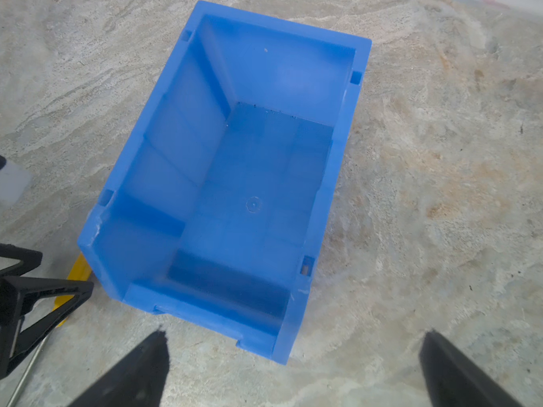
Prompt: The blue bin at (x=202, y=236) right of the gripper?
1: Yes
2: No
Response: 2: No

Prompt: Tell me whether the jaws would still fall short of the blue bin once pushed 0.07 metres along their axis.
1: Yes
2: No
Response: 1: Yes

